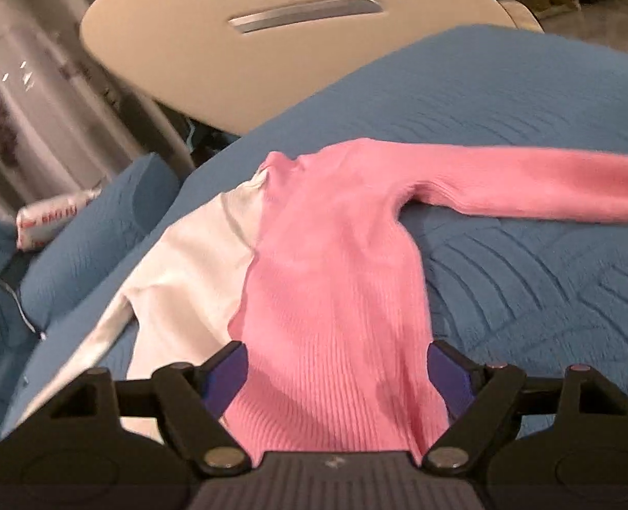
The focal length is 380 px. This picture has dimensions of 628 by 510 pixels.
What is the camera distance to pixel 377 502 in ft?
0.16

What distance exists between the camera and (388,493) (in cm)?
4.9

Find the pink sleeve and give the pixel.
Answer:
(562, 190)

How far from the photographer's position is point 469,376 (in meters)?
0.10

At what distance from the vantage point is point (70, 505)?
0.04 metres

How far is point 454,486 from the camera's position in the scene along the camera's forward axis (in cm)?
4.9

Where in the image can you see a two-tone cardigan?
[325,267]

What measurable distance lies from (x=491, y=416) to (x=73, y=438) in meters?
0.09

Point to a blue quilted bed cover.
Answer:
(588, 297)

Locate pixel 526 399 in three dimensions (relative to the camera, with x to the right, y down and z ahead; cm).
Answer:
(5.4, 3.6, 8.2)

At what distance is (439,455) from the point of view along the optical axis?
0.190 ft

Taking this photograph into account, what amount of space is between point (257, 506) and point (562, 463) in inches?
2.00

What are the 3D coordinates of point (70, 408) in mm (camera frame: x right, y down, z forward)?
(-60, 36, 75)

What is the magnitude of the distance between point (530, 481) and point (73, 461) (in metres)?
0.08

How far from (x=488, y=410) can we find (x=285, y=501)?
1.88 inches

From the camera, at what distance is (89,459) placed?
53 millimetres

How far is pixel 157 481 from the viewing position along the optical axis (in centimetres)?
5.1
